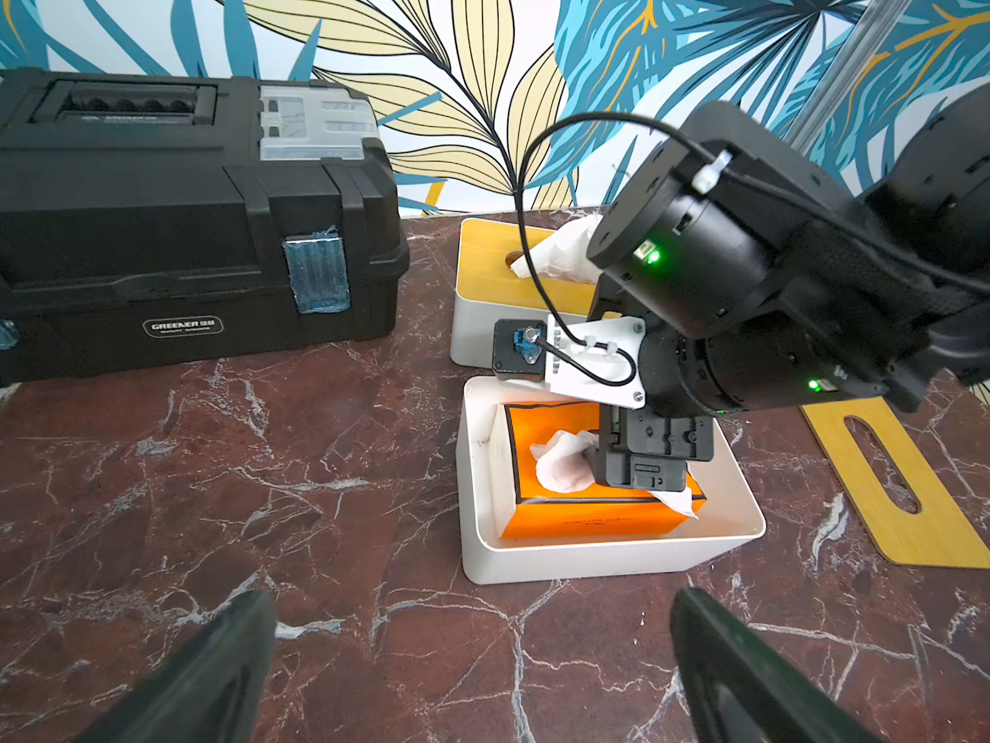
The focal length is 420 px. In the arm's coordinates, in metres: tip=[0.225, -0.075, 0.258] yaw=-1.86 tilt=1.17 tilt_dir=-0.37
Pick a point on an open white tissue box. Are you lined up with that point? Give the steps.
Open white tissue box: at (585, 561)
Going straight down, the gripper lands at: (408, 698)
Offset right in the picture ~ 0.123 m
Offset up in the picture ~ 0.075 m
Picture right, in the arm's axes = (cos(yaw), sin(yaw)) = (cos(-1.86), sin(-1.86)) = (-0.285, -0.958)
Picture up, in the arm's axes = (-sin(yaw), cos(yaw)) = (0.958, -0.285)
Move = offset right * picture right + offset up * picture up = 0.123 * (-0.285, -0.958) + 0.075 * (0.958, -0.285) = (0.037, -0.139) m
Target = tip + move = (0.225, -0.075) + (0.037, -0.139) = (0.262, -0.214) m
Length of the move = sqrt(0.037**2 + (-0.139)**2) = 0.144 m
Lined up (within 0.02 m)? 0.144 >= 0.02, so no
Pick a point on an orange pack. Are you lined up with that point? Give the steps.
Orange pack: at (585, 522)
Going straight down, the gripper lands at: (408, 698)
Offset right in the picture ~ 0.121 m
Offset up in the picture ~ 0.096 m
Picture right, in the arm's axes = (cos(yaw), sin(yaw)) = (cos(-1.86), sin(-1.86)) = (-0.285, -0.958)
Picture up, in the arm's axes = (-sin(yaw), cos(yaw)) = (0.958, -0.285)
Move = offset right * picture right + offset up * picture up = 0.121 * (-0.285, -0.958) + 0.096 * (0.958, -0.285) = (0.057, -0.143) m
Target = tip + move = (0.225, -0.075) + (0.057, -0.143) = (0.282, -0.218) m
Length of the move = sqrt(0.057**2 + (-0.143)**2) = 0.154 m
Lined up (within 0.02 m)? 0.154 >= 0.02, so no
